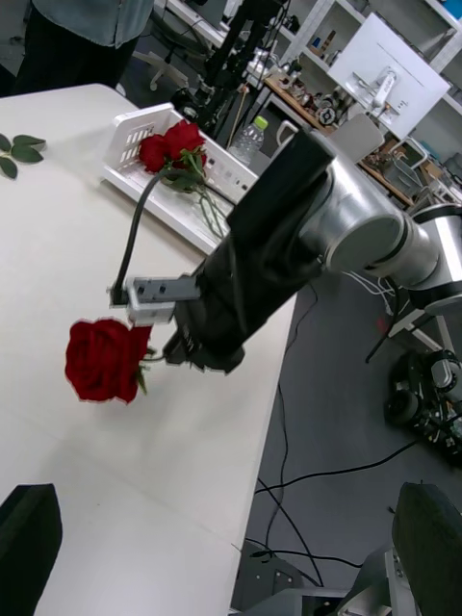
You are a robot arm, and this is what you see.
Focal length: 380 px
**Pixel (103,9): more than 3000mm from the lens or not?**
Nope

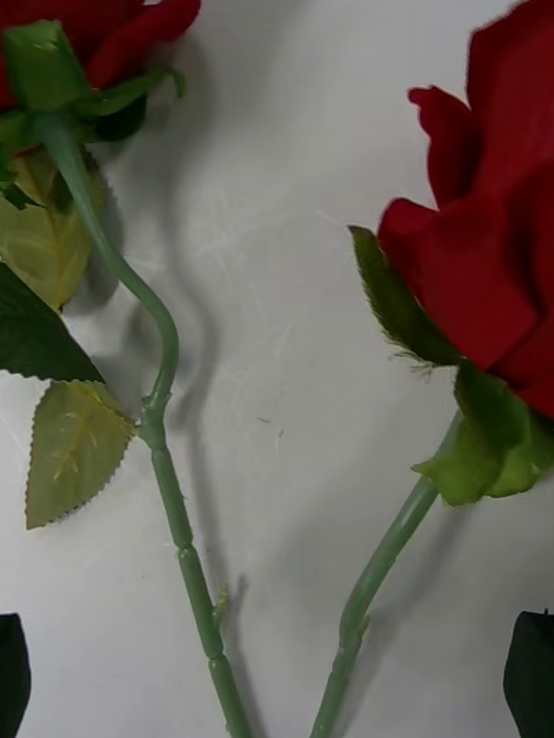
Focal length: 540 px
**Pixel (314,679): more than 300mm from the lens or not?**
Nope

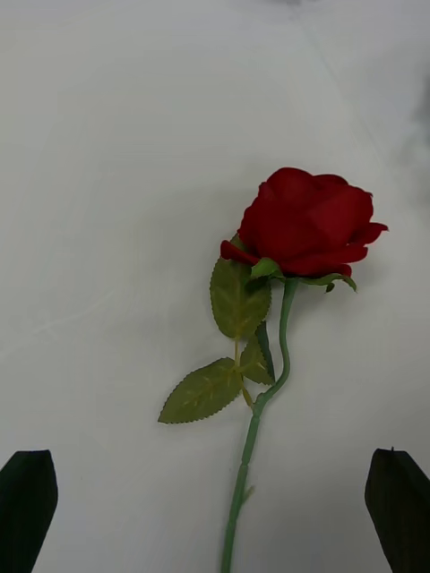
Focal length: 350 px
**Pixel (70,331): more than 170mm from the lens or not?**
Yep

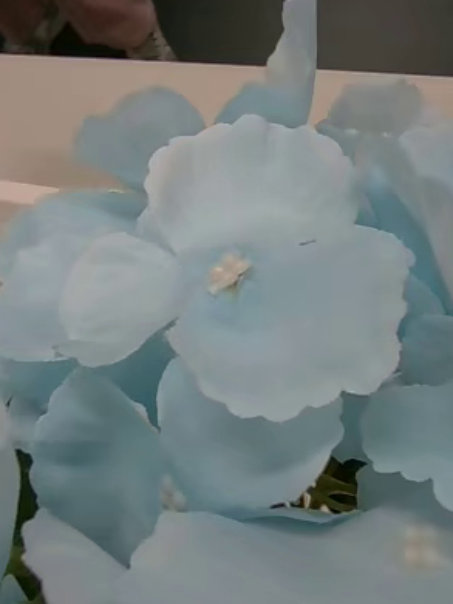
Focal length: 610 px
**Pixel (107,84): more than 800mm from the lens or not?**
Nope

